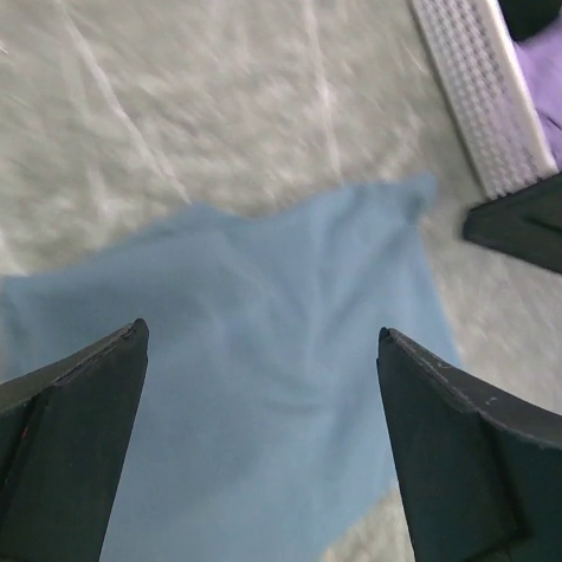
In this wrist-cam shot, is the white basket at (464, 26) on the left or the right side of the fingers? Tell me briefly. Answer: That's right.
Would moving the gripper 800mm in its pointing direction leave it still before the white basket? Answer: No.
does the teal cloth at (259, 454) fall within 83mm of gripper tips Answer: No.
